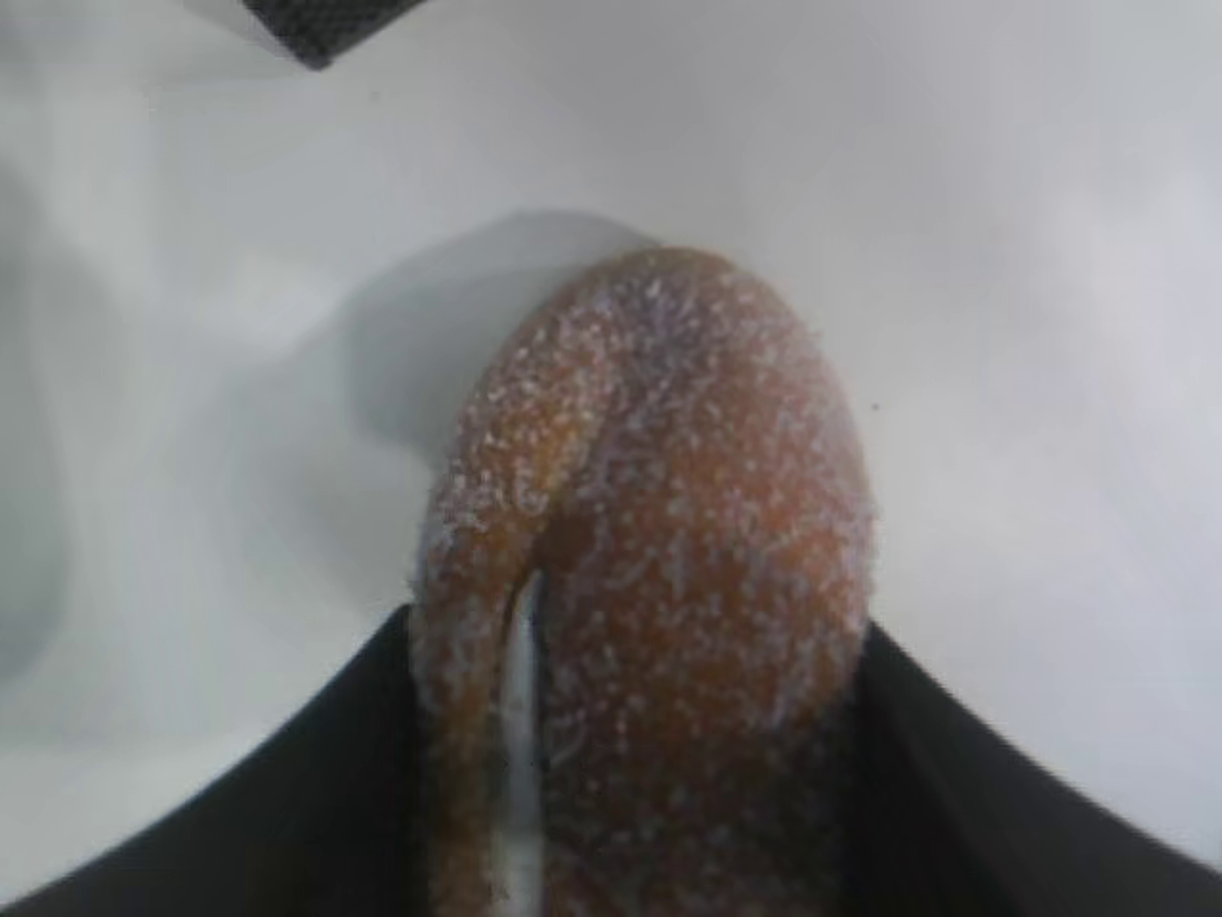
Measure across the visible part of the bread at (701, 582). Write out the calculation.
True size ~ 4.5 cm
Opposite edges: (419, 582), (867, 582)
Apparent size = 867 - 419 = 448 px
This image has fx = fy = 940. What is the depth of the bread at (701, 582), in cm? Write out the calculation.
Depth = focal length * true size / apparent size = 940 * 4.5 / 448 = 9.4 cm
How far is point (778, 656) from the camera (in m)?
0.088
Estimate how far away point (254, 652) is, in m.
0.144
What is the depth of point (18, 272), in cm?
13.1
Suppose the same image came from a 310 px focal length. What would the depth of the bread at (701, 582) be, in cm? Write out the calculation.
Depth = focal length * true size / apparent size = 310 * 4.5 / 448 = 3.1 cm
